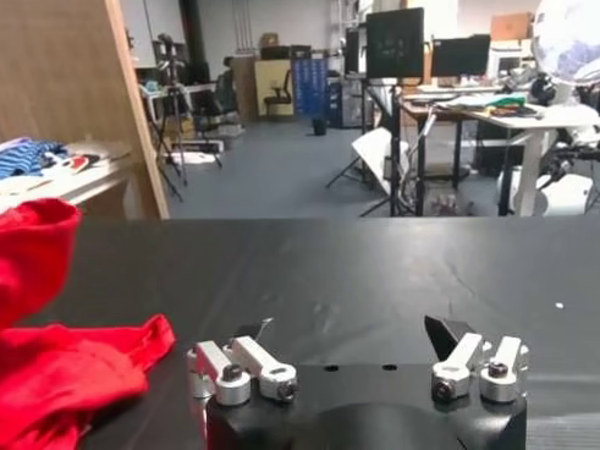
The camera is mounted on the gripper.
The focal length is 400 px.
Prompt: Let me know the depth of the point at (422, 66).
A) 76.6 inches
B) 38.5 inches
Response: A

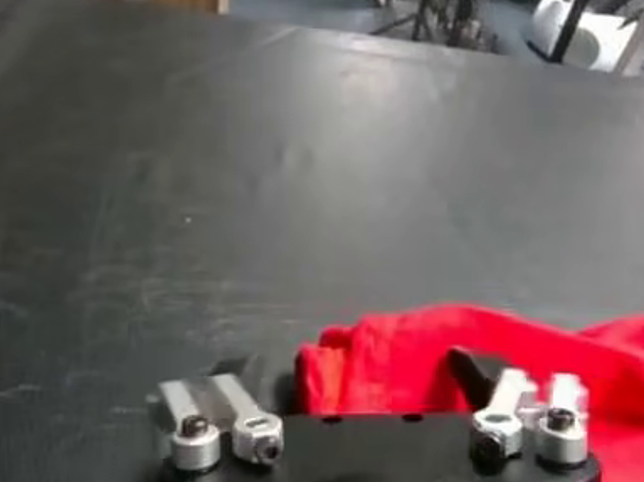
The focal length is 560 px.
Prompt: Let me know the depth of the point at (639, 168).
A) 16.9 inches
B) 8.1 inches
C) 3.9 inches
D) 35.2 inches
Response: A

